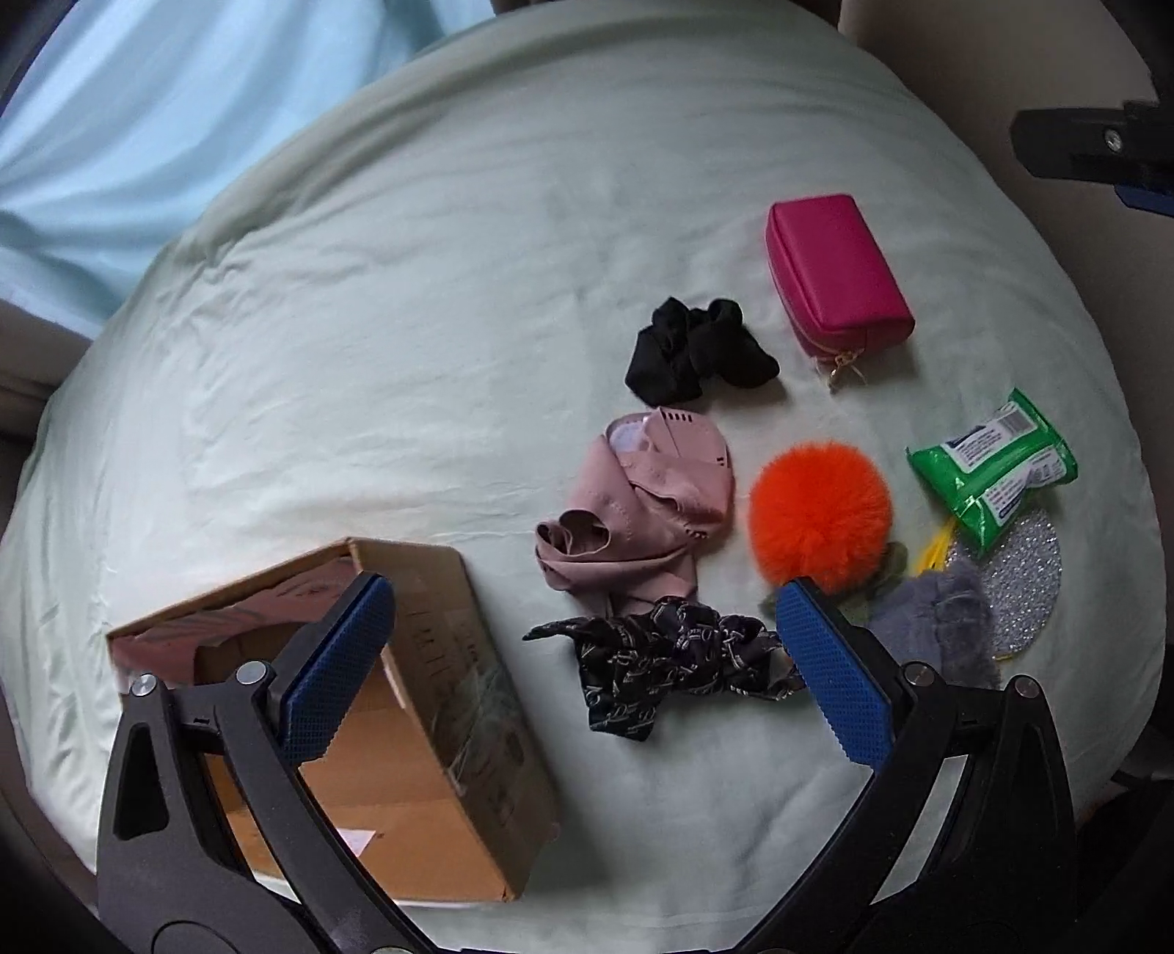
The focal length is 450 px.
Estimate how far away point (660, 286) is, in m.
0.256
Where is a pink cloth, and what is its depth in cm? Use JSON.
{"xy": [654, 488], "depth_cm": 20.5}
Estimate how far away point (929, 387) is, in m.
0.212
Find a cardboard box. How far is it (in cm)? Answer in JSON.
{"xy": [467, 823], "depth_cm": 11.8}
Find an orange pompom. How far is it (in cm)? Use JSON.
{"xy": [821, 508], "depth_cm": 16.6}
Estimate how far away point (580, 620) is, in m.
0.182
